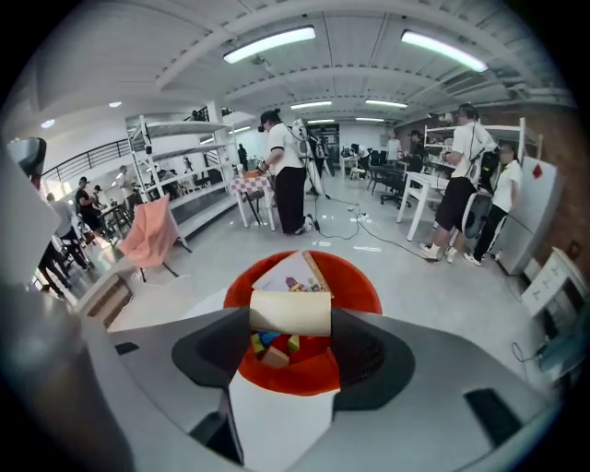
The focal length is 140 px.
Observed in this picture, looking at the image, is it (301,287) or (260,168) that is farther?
(260,168)

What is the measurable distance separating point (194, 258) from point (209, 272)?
41.9cm

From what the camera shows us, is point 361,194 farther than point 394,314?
Yes

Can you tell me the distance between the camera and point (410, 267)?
108.3 centimetres

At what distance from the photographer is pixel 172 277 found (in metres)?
1.227

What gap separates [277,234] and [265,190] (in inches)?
22.31

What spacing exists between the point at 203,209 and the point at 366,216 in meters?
3.045

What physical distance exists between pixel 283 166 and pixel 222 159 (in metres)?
2.256

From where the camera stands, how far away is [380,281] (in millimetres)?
1030

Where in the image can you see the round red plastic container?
[362, 282]

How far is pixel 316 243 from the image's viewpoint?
60.28 inches

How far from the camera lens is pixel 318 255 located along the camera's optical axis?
0.671 feet

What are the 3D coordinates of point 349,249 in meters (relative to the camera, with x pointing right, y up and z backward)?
(0.588, -0.119, -1.392)

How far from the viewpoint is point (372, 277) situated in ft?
3.513

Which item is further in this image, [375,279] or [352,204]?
[352,204]

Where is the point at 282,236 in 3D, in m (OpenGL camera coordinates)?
(-0.141, 0.020, -1.712)

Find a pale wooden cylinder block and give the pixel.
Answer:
[290, 312]

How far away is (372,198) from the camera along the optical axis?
102.05 inches

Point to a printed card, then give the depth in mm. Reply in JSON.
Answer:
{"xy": [289, 275], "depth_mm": 204}

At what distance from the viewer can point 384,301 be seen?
0.881 m
